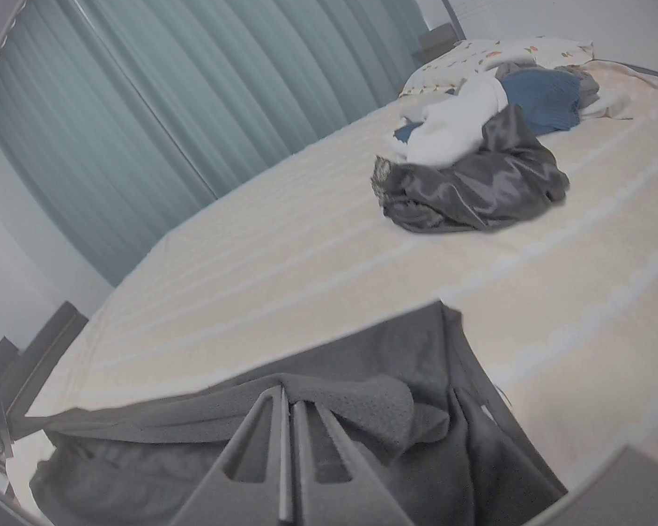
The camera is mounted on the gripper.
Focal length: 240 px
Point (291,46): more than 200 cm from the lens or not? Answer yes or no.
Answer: No.
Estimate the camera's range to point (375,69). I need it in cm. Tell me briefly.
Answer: The depth of point (375,69) is 119.8 cm.
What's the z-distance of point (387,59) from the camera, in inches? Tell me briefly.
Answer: Point (387,59) has a depth from the camera of 46.0 in.
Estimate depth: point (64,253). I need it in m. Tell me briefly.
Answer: The camera is separated from point (64,253) by 1.406 m.
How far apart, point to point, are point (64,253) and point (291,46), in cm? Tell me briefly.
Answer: Measured in 3D, the distance from point (64,253) to point (291,46) is 250.0 cm.
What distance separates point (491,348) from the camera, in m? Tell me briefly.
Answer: The camera is separated from point (491,348) by 0.145 m.
